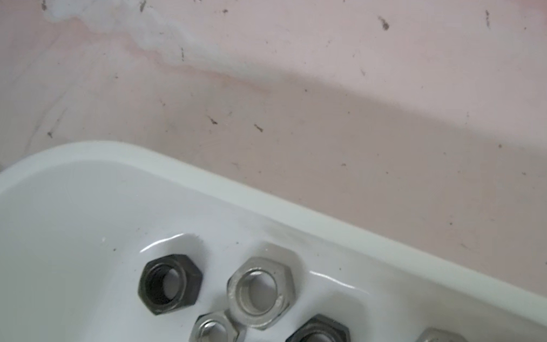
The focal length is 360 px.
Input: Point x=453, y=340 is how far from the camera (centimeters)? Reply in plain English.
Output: Estimated at 12.0cm.
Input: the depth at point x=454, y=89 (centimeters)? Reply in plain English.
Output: It's roughly 15.4cm from the lens.
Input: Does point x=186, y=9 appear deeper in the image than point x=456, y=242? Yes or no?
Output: Yes
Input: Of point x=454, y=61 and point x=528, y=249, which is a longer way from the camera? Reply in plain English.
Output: That's point x=454, y=61.
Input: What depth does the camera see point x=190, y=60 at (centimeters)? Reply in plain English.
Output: Looks like 19.8cm.
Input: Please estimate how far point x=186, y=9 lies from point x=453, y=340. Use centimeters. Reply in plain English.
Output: Close to 19.4cm.
